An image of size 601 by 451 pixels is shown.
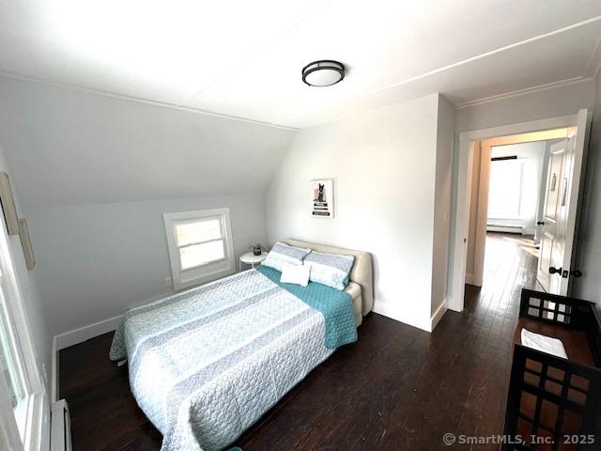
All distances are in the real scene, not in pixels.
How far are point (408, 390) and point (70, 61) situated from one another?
326 cm

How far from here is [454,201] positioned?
9.32ft

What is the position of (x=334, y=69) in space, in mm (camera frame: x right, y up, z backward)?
(230, 1044, -1648)

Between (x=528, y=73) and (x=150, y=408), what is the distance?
3657 millimetres

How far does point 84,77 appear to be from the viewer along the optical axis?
172 centimetres

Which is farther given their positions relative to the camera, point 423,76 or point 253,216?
point 253,216

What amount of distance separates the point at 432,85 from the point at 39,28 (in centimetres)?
257

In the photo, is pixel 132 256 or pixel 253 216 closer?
pixel 132 256

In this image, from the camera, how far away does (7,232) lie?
1.40m

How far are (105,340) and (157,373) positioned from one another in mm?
1731

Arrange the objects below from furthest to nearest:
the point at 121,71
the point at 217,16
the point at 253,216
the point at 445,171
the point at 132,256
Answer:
the point at 253,216, the point at 132,256, the point at 445,171, the point at 121,71, the point at 217,16

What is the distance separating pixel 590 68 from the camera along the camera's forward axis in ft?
6.04

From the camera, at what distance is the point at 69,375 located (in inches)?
88.6

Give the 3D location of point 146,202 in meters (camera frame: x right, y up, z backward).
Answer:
(-1.98, 0.30, -3.17)

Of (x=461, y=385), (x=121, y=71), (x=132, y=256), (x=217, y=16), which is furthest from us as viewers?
(x=132, y=256)

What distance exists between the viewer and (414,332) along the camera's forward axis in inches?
104

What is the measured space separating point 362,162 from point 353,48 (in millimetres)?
1469

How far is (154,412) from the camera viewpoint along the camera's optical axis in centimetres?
158

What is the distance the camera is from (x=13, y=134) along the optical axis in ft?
6.32

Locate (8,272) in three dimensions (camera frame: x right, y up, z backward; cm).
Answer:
(-162, -26, -136)

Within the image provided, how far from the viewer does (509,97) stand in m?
2.36

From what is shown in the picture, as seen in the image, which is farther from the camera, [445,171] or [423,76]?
[445,171]

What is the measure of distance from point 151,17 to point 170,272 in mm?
3030
